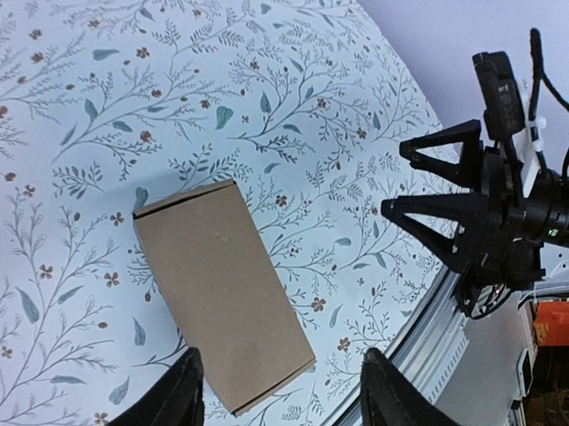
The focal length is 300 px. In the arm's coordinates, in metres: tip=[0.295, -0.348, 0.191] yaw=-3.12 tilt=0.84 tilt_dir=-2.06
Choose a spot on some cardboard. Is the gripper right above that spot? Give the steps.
Cardboard: at (222, 290)
Spot straight below the gripper: (192, 322)
Gap right in the picture ≈ 0.024 m
Gap up in the picture ≈ 0.025 m
Picture right, in the arm's axes = (cos(yaw), sin(yaw)) = (cos(-3.12), sin(-3.12)) = (-1.000, -0.022)
Picture up, in the arm's axes = (-sin(yaw), cos(yaw)) = (0.022, -1.000)
Move = gap right × picture right + gap up × picture up = 0.024 × (-1.000, -0.022) + 0.025 × (0.022, -1.000) = (-0.023, -0.026) m
Goal = tip + move = (0.295, -0.348) + (-0.023, -0.026) = (0.272, -0.374) m
Length of the move = √((-0.023)² + (-0.026)²) = 0.035 m
Lined up (within 0.02 m)? 0.035 ≥ 0.02, so no
